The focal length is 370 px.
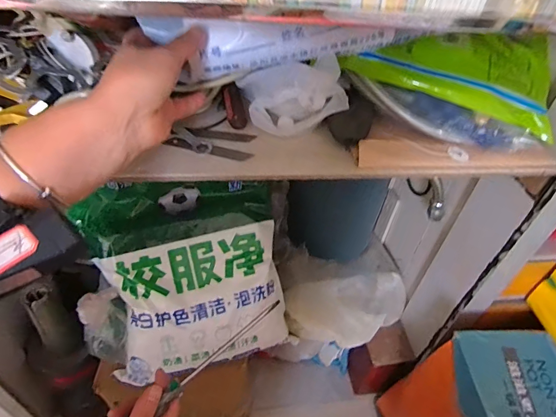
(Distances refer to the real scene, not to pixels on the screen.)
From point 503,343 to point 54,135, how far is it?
2.089ft

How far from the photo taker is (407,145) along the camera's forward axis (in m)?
0.408

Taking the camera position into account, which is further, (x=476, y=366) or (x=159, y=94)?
(x=476, y=366)

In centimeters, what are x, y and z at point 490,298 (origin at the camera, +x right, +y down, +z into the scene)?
(34.0, 14.4, 58.8)

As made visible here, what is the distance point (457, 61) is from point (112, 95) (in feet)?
1.174

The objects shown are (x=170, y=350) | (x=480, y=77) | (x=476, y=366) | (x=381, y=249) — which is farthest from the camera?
(x=381, y=249)

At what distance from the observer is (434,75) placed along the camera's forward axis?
0.390 meters

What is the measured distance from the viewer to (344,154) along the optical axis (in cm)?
40.9

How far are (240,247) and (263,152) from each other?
0.303 meters

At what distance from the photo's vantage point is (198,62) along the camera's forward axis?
368 mm

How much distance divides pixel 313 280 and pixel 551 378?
0.418m

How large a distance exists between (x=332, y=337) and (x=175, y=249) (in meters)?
0.372

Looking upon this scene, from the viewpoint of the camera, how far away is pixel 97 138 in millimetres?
257

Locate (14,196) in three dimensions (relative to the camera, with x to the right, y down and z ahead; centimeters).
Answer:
(-16.6, -0.8, 23.2)

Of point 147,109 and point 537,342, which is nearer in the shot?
point 147,109

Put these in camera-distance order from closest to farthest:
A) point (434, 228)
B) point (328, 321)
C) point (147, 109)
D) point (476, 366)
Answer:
point (147, 109) → point (476, 366) → point (434, 228) → point (328, 321)

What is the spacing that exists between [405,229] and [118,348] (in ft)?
2.055

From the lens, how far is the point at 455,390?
1.774 feet

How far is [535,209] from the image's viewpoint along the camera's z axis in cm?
45.7

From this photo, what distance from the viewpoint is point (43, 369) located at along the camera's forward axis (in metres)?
0.682

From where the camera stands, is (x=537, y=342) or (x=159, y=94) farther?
(x=537, y=342)

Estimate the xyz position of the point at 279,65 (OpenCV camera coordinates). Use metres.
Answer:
(0.001, -0.150, 0.387)

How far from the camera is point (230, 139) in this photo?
1.354ft
